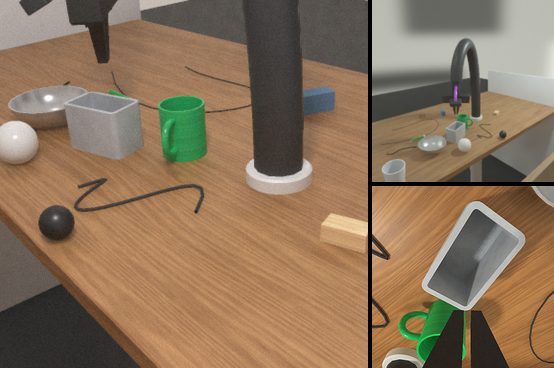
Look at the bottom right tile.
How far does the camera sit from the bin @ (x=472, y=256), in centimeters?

roughly 23.3 centimeters

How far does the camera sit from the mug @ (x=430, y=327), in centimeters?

roughly 21.3 centimeters

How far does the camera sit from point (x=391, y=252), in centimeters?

roughly 23.5 centimeters

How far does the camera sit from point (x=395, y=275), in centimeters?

roughly 25.2 centimeters

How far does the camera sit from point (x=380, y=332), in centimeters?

roughly 30.9 centimeters

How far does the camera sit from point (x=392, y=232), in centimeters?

roughly 22.1 centimeters

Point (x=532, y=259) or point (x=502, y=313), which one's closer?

point (x=532, y=259)

